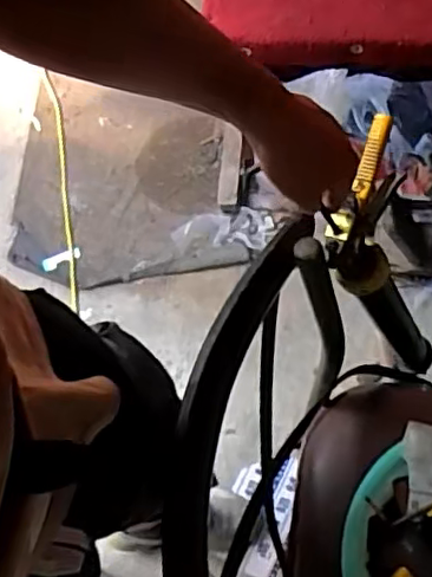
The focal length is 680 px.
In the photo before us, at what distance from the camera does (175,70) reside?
19.42 inches

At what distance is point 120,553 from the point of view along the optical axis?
1422 mm

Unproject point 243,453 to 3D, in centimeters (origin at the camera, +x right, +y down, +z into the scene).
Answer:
(6.5, 33.1, 146.5)

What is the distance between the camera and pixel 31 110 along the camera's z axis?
6.119ft

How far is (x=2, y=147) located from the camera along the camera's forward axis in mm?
1875

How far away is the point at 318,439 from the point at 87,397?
59.2cm

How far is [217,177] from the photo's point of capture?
1.753 metres

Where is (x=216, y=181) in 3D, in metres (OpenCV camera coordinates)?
(0.005, -0.282, 1.741)

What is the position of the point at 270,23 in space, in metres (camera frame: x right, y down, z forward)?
(0.077, -0.375, 0.908)

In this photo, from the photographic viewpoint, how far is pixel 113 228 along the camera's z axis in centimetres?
173.5

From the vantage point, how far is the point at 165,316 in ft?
5.272

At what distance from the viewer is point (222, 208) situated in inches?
67.02

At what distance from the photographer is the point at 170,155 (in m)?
1.797
